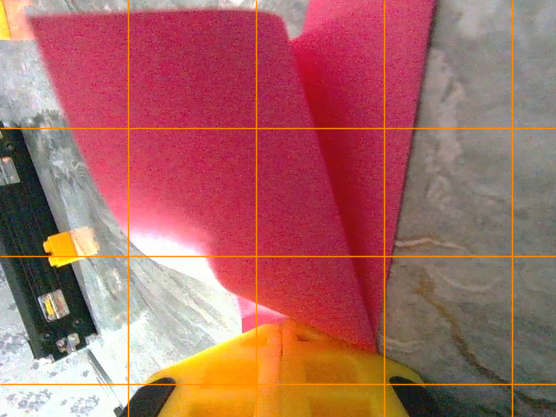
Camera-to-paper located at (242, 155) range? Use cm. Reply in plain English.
Its depth is about 5.8 centimetres.
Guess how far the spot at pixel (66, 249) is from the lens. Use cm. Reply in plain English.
Looks like 36.5 centimetres.
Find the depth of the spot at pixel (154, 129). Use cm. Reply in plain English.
Somewhere near 5.8 centimetres.
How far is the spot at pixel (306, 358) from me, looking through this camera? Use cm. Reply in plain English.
Close to 7.1 centimetres.
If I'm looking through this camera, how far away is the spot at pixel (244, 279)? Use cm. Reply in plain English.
Somewhere near 7.3 centimetres.
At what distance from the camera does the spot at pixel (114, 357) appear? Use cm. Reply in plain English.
Close to 39.2 centimetres.
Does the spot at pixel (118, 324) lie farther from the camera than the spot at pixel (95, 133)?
Yes.
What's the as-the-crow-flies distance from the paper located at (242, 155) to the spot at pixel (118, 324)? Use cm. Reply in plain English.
29.7 centimetres
